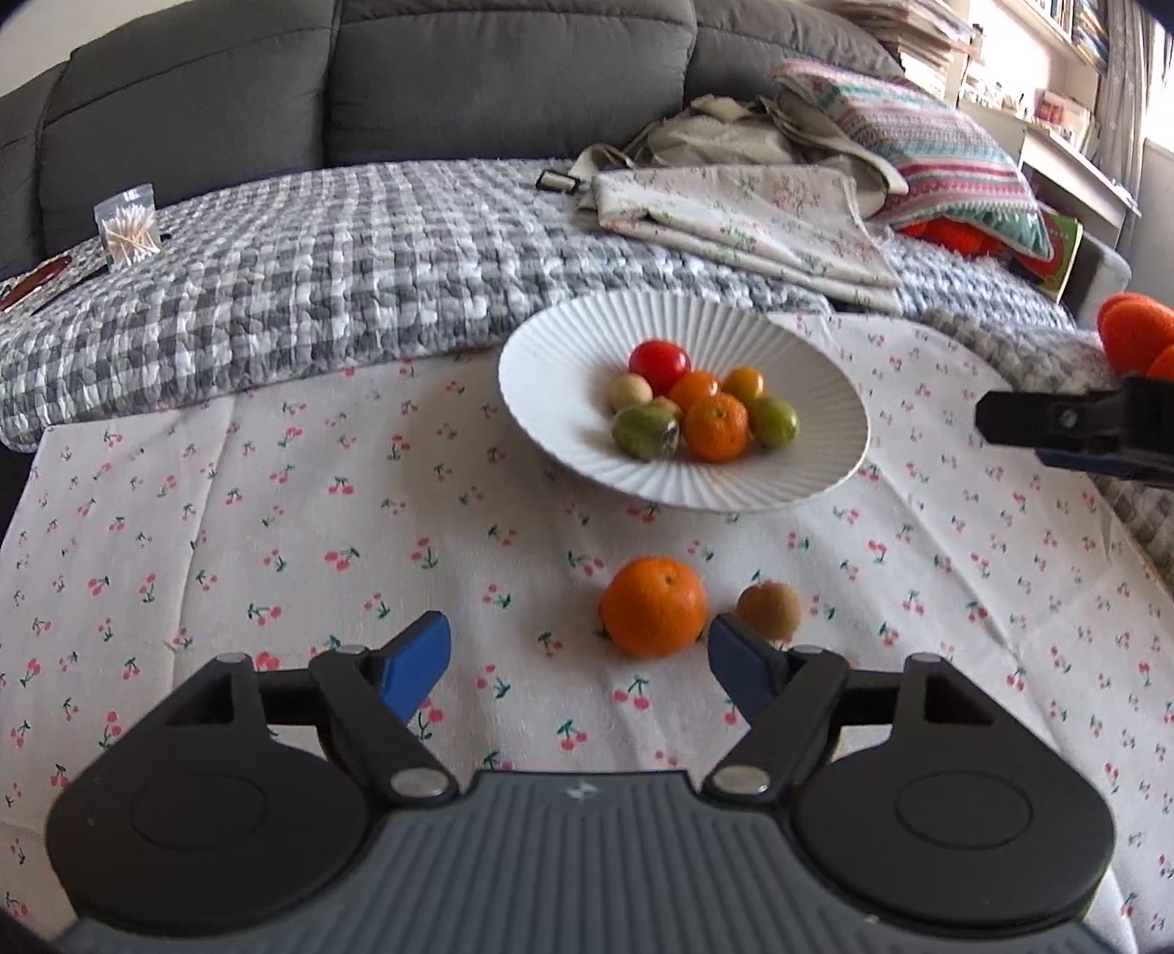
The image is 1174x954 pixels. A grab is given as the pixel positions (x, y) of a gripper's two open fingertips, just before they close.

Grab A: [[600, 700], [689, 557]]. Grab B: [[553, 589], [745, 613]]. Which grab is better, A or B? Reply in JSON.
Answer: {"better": "B", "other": "blocked"}

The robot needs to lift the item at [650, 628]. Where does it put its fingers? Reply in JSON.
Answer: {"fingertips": [[547, 612], [747, 627]]}

